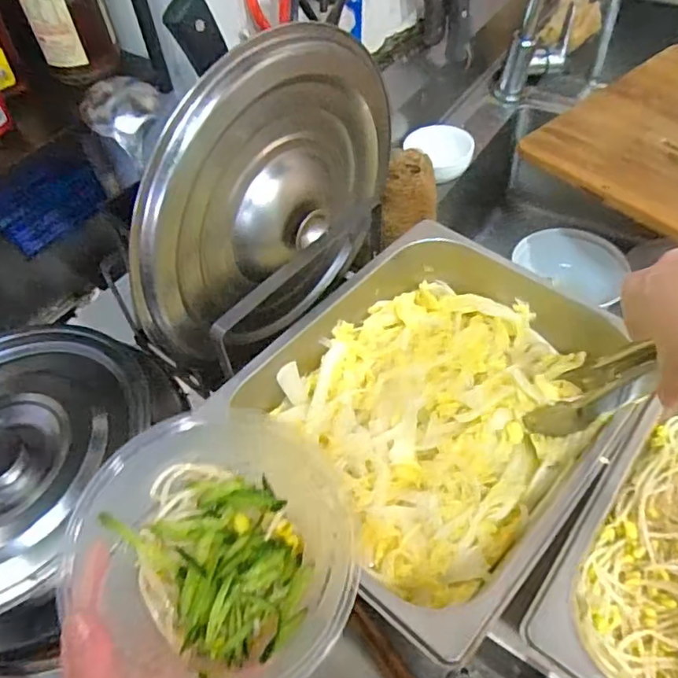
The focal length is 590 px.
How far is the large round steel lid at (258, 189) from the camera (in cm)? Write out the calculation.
Endpoints: (260, 32), (258, 340)
Physical span ≈ 26.9 cm
Span in pixels = √((260 - 258)² + (340 - 32)²) = 308 px
Distance = focal length · physical span / span in pixels = 590 · 26.9 / 308 = 51.5 cm
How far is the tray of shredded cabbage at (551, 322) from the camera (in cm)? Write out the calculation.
Endpoints: (387, 620), (633, 408)
Physical span ≈ 28.5 cm
Span in pixels = √((633 - 387)² + (620 - 408)²) = 325 px
Distance = focal length · physical span / span in pixels = 590 · 28.5 / 325 = 51.7 cm
